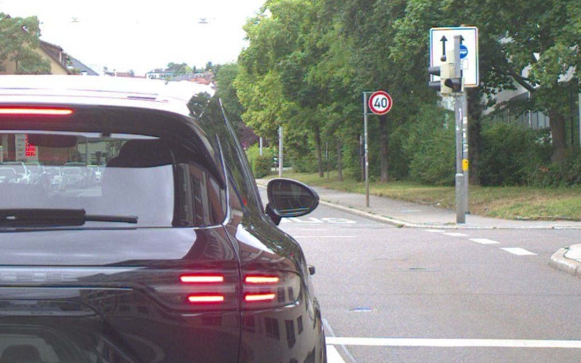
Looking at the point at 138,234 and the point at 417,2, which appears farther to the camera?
the point at 417,2

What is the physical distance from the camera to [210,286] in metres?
5.43

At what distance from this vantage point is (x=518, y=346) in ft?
46.3

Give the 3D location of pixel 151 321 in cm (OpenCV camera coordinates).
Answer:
(-38, 38, 539)

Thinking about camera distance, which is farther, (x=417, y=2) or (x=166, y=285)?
(x=417, y=2)

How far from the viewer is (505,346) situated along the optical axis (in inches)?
557

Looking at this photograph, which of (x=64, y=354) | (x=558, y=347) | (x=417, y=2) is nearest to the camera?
(x=64, y=354)

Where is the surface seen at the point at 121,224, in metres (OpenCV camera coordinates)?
(-0.46, 0.12, 5.44)

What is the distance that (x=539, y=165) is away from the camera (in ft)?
199

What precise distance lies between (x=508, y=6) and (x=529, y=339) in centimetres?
2849

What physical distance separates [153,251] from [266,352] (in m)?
0.42

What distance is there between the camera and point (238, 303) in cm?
543

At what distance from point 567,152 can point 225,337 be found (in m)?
49.5

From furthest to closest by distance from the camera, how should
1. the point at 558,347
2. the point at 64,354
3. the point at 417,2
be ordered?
the point at 417,2, the point at 558,347, the point at 64,354

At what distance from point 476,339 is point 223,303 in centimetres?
933

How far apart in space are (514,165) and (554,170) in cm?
918

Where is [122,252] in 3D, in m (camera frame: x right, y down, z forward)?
(-0.46, 0.19, 5.37)

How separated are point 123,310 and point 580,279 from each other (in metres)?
15.4

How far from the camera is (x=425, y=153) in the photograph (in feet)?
239

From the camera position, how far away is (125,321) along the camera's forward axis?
17.9 feet

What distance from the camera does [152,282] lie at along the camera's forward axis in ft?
17.5

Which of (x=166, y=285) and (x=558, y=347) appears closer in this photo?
(x=166, y=285)

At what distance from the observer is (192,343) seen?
211 inches
